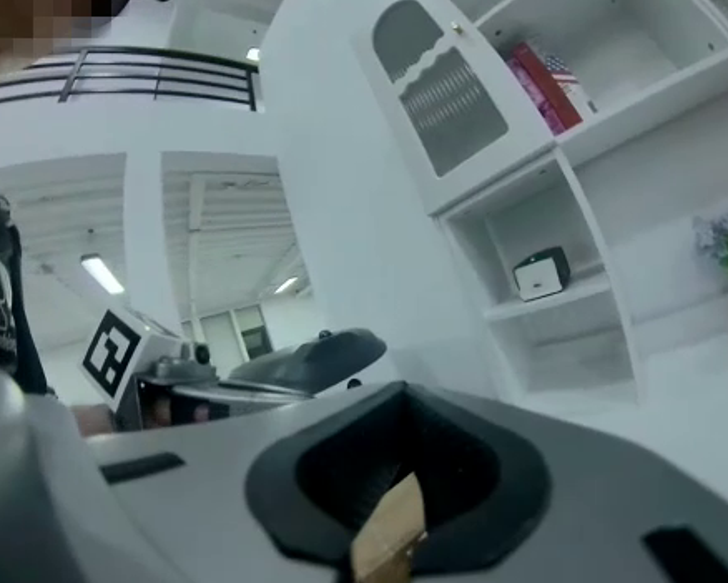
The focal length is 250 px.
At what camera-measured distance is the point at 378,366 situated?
2.875ft

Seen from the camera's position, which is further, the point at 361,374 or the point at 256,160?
the point at 256,160

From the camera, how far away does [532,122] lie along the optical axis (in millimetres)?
308

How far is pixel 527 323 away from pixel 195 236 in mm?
3071

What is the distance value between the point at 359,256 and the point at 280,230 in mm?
2526

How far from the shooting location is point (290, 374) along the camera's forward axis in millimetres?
696

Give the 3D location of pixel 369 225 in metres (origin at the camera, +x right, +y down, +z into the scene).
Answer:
(0.020, -0.287, 1.070)

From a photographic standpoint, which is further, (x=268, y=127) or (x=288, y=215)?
(x=288, y=215)

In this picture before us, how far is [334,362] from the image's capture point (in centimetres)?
72.9

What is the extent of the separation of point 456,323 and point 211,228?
110.17 inches

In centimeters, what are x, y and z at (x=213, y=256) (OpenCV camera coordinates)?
(-213.7, -45.2, 339.8)

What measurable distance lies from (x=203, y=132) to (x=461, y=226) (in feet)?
5.952

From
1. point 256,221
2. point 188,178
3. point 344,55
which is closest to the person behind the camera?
point 344,55

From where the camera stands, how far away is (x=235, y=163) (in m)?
1.606

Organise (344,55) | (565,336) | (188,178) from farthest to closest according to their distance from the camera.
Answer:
(188,178), (344,55), (565,336)

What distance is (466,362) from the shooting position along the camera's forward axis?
2.781 ft

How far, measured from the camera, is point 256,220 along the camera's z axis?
2872mm

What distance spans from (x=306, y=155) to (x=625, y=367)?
1.661m

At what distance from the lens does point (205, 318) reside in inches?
241.46

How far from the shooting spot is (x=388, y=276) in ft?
3.470

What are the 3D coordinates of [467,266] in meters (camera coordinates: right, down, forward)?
(0.226, -0.053, 0.516)

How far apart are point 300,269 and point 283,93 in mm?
4036

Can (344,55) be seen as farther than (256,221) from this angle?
No
